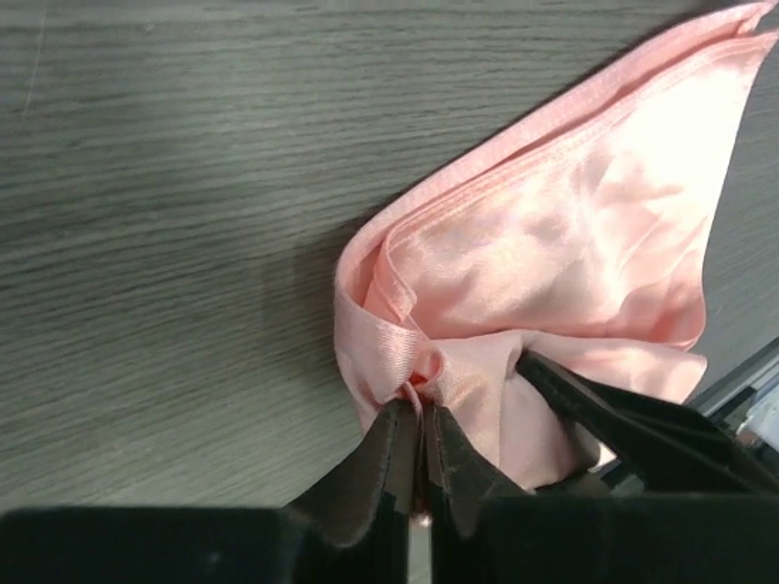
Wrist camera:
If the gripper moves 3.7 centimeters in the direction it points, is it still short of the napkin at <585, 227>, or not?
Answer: yes
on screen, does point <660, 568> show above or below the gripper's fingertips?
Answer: below
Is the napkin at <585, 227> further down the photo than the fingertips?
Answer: no
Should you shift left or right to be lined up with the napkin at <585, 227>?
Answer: right
